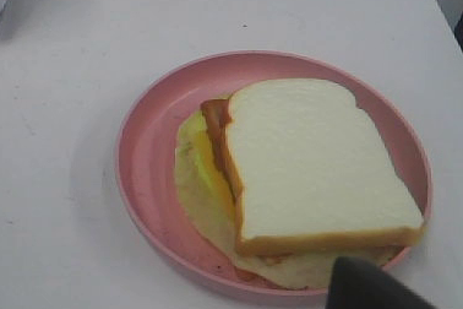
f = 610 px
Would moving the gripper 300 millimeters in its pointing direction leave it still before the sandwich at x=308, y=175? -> no
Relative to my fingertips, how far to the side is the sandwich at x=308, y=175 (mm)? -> right 102
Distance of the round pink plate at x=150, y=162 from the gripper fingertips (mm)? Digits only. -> 320
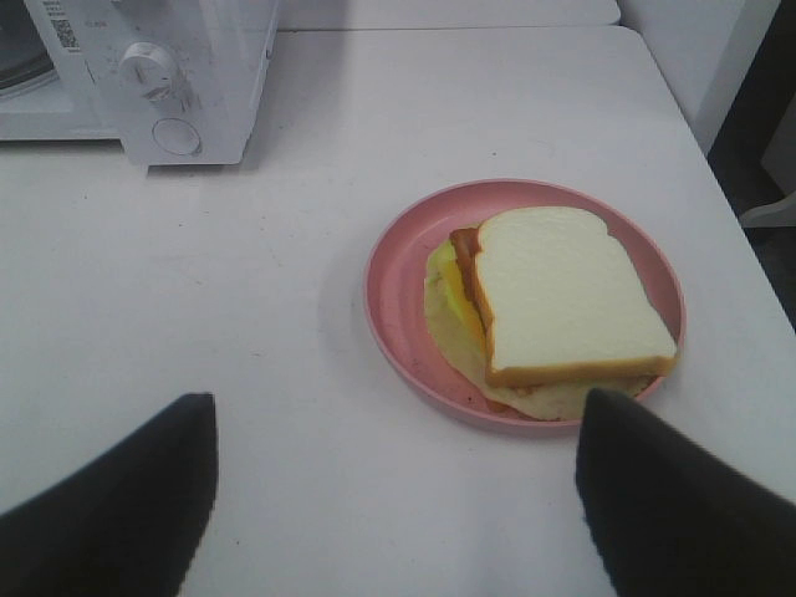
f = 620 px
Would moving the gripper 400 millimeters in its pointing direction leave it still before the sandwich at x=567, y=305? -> no
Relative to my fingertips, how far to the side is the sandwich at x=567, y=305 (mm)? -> right 108
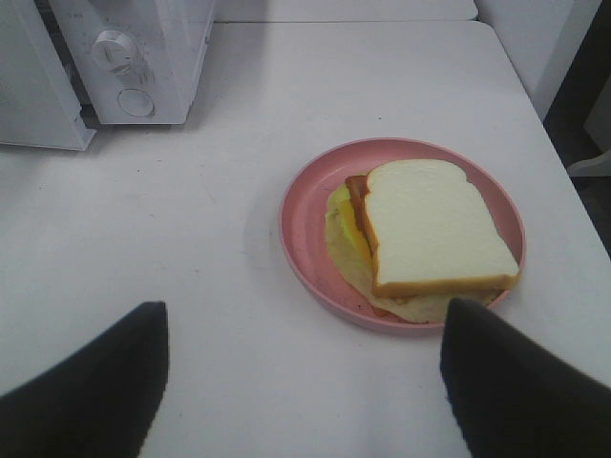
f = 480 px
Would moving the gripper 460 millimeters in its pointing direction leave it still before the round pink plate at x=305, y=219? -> no
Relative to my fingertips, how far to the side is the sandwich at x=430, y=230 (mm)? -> right 104
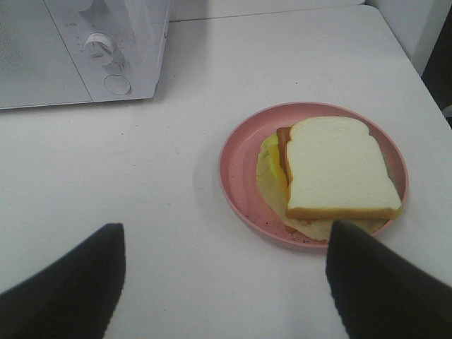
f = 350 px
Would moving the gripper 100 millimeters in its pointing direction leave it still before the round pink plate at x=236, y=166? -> yes
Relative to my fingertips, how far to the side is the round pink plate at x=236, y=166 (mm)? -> right 20
